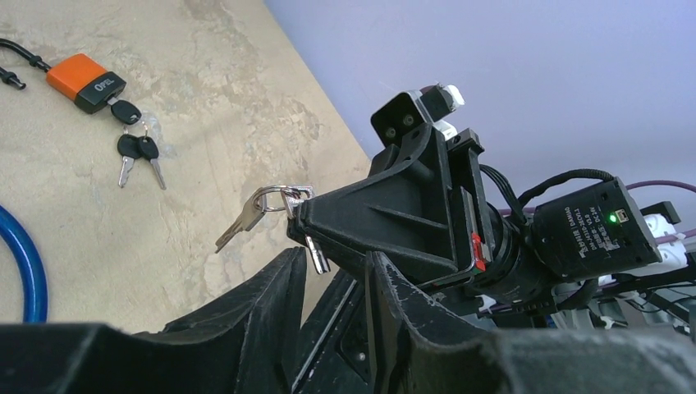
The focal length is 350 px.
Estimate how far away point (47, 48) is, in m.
0.314
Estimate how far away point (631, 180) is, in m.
0.571
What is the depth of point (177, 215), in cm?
34.7
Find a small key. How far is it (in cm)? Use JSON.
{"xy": [146, 143], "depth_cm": 34.0}
